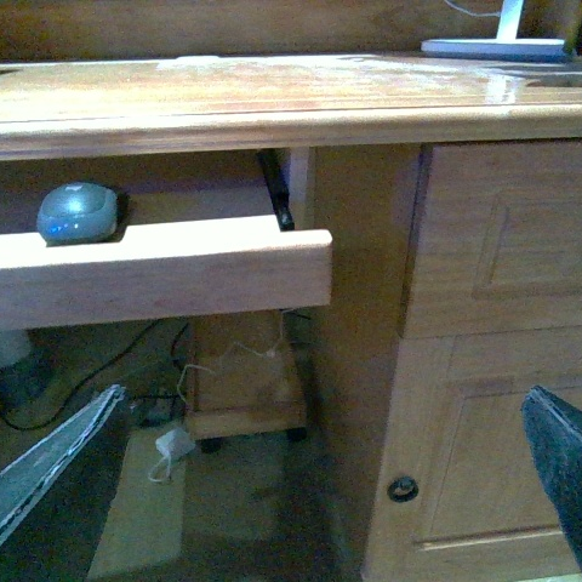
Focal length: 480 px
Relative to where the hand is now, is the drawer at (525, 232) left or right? right
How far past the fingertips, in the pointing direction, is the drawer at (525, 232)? ~32.4 cm
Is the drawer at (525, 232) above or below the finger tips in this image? above
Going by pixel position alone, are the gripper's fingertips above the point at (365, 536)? yes
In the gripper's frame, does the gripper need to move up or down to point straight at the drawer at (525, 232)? down
